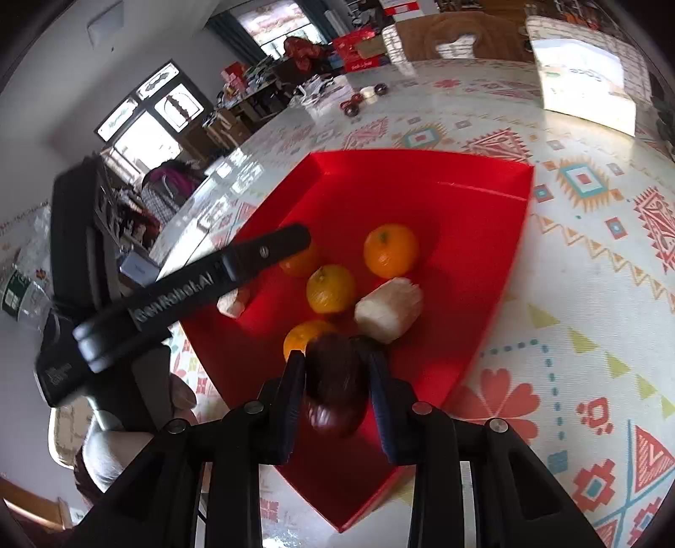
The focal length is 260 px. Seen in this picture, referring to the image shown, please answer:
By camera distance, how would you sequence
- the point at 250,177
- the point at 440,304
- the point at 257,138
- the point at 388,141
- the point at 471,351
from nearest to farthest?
the point at 471,351 → the point at 440,304 → the point at 388,141 → the point at 250,177 → the point at 257,138

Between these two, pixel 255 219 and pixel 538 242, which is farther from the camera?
pixel 255 219

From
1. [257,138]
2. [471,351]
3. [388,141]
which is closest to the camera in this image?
[471,351]

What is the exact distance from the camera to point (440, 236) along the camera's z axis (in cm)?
16.6

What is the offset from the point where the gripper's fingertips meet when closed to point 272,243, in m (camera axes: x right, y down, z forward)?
(-0.033, -0.062, 0.005)

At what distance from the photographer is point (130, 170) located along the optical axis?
299.7 centimetres

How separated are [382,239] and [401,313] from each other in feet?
0.168

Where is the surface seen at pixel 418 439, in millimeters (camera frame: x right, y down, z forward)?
(26, 45, 67)

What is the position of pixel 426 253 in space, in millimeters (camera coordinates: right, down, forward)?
(63, -26, 165)

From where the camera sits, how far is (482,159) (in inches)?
5.63

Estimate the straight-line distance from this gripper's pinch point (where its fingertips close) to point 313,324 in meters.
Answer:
0.028

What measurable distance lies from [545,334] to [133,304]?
191mm

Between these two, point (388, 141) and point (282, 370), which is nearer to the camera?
point (282, 370)

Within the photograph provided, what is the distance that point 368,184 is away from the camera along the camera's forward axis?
0.761 feet

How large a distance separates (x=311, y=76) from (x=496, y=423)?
147.45 inches

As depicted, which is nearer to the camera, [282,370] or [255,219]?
[282,370]

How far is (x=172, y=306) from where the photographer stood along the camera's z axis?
82 millimetres

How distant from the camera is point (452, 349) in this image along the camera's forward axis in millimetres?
127

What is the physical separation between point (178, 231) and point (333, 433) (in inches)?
22.13

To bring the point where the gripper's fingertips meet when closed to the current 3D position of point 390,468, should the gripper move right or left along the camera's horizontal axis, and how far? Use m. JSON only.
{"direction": "right", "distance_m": 0.028}

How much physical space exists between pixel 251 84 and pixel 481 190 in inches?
158.65

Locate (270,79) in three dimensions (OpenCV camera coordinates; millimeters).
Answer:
(-814, -2755, 2454)

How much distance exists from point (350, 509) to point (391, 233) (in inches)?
6.18

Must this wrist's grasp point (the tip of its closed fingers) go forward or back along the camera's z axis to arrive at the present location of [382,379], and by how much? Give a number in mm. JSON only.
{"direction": "back", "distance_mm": 35}

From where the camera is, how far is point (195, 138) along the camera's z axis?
12.008 feet

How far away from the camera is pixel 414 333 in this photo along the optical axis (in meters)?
0.143

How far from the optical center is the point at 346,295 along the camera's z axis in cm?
15.6
